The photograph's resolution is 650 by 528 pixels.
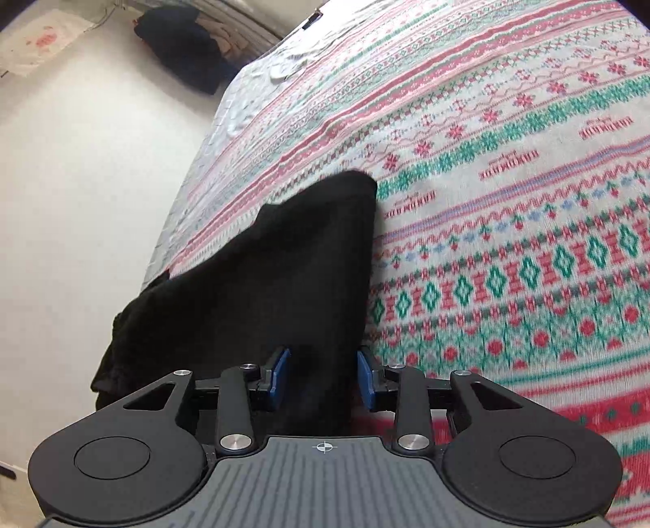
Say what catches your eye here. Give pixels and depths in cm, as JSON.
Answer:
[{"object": "patterned bedspread", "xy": [508, 203], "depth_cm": 13.2}]

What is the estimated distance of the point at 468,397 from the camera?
7.3cm

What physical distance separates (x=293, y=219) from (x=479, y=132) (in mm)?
132

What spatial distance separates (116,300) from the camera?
1314 mm

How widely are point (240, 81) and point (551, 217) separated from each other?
154.5cm

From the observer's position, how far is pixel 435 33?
0.232 metres

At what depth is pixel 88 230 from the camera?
124.5 centimetres

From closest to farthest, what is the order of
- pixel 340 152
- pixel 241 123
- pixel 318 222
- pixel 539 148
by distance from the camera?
pixel 539 148
pixel 318 222
pixel 340 152
pixel 241 123

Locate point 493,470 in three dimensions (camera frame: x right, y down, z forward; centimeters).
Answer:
(3.2, 3.7, 4.4)

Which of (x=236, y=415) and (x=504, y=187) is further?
(x=504, y=187)

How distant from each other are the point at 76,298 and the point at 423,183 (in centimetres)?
165.6

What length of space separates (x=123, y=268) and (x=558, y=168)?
1759 millimetres

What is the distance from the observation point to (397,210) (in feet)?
0.621

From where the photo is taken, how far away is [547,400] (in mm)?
90

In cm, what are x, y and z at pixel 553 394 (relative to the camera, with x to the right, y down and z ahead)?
(8.9, 4.4, 8.9)

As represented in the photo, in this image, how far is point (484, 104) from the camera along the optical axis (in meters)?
0.160

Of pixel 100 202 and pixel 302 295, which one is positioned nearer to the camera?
pixel 302 295

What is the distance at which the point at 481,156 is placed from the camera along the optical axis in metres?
0.152
